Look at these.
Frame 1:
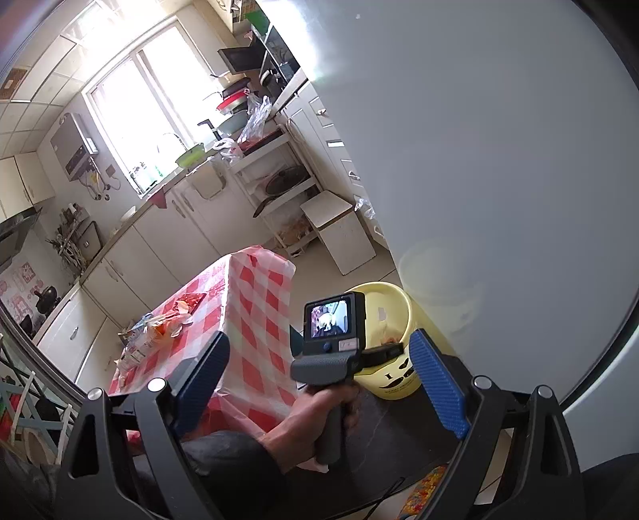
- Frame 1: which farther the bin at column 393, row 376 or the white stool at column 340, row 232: the white stool
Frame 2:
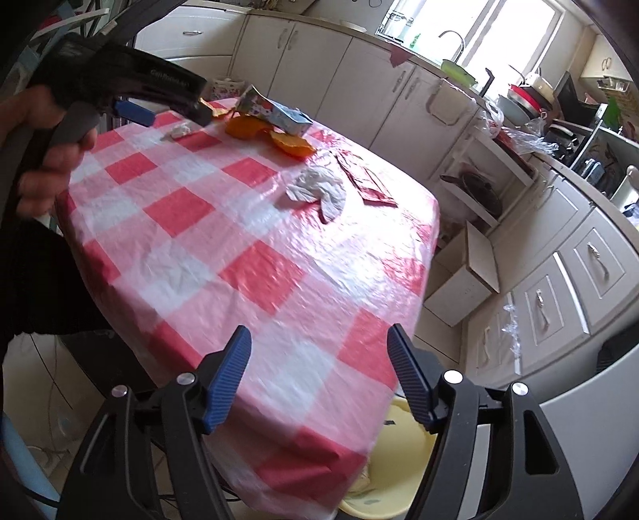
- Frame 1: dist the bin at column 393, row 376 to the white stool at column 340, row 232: 0.653m
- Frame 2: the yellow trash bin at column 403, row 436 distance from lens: 0.386m
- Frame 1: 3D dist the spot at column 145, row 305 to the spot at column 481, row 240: 2.017m
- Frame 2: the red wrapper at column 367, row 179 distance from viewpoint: 0.387m
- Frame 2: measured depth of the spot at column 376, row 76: 0.976m
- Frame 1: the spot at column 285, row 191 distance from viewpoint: 1.317m
